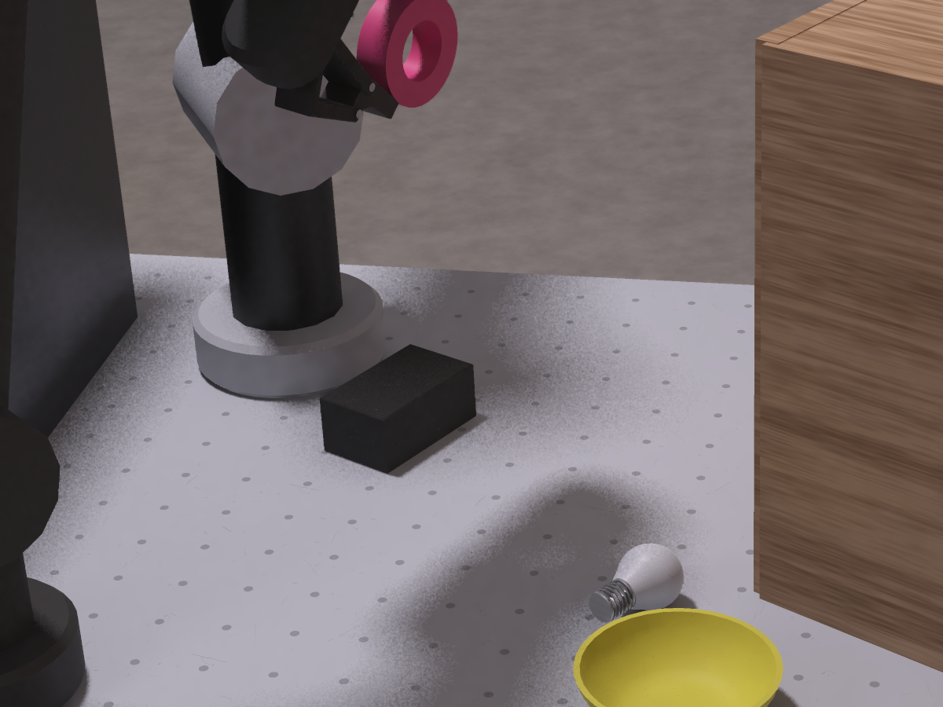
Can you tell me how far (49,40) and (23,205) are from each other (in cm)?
10.1

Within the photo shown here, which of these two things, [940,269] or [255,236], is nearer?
[940,269]

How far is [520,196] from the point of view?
3529 millimetres

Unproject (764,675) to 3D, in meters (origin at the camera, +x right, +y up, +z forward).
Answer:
(0.137, -0.151, 1.089)

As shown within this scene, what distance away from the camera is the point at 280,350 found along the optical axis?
1.382 meters

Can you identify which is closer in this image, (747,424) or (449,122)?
(747,424)

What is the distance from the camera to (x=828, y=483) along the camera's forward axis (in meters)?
1.118

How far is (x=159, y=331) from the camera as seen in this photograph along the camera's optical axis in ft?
4.882

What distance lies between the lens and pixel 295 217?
1.371 meters

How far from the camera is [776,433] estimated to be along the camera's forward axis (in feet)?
3.703

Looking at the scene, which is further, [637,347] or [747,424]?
[637,347]

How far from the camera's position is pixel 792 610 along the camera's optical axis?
1.168 metres

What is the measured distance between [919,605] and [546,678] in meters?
0.182

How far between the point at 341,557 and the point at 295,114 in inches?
10.36

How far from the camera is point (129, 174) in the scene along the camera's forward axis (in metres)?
3.691

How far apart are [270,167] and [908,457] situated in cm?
43.7

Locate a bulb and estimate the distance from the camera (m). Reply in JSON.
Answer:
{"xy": [640, 583], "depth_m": 1.154}

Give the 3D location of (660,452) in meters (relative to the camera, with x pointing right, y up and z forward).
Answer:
(0.107, -0.056, 1.318)
